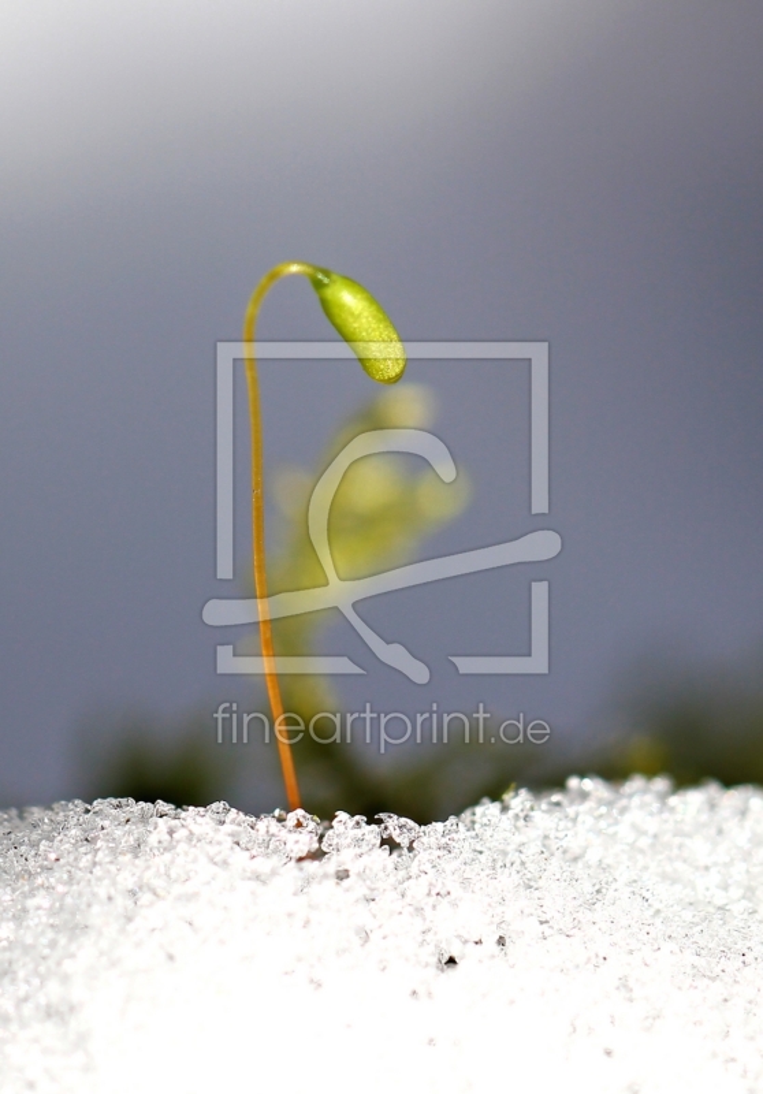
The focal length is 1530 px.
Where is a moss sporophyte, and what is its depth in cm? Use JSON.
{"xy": [375, 361], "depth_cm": 3.8}
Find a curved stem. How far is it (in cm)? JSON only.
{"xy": [260, 517], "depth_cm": 4.0}
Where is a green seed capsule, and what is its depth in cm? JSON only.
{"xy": [361, 324], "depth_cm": 3.7}
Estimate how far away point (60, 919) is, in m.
0.029
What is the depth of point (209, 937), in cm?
2.8
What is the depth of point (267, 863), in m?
0.030
